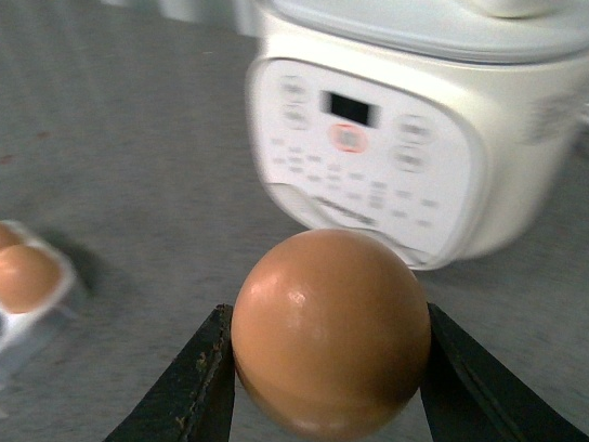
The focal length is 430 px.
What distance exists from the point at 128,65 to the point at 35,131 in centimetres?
16.2

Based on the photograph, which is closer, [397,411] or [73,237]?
[397,411]

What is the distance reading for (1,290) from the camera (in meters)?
0.271

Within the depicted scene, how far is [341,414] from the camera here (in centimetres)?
7.7

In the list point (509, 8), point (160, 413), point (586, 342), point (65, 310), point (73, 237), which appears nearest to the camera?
point (160, 413)

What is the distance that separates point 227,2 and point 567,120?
1.712ft

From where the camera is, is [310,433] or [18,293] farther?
[18,293]

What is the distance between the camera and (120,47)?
619mm

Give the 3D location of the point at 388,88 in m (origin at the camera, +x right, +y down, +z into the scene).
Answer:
(0.044, -0.062, 0.202)

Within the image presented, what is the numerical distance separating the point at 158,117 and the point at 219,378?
451 millimetres

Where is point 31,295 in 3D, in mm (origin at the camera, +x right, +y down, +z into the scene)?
(-172, 49, 275)

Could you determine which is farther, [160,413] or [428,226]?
[428,226]

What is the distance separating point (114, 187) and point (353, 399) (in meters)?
0.377

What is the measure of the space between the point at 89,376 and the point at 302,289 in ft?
0.830

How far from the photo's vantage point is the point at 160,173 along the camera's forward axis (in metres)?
0.413

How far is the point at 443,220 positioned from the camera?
0.789 feet

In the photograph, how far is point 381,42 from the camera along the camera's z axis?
19.9 centimetres

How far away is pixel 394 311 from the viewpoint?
8.1 centimetres

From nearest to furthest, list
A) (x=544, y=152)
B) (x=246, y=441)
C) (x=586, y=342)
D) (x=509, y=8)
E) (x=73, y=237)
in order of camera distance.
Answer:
(x=509, y=8)
(x=544, y=152)
(x=246, y=441)
(x=586, y=342)
(x=73, y=237)

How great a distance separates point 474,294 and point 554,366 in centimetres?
6.2

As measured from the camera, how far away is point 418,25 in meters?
0.193

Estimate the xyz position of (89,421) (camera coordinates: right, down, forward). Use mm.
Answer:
(-124, 122, 255)

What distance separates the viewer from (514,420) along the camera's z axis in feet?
0.216
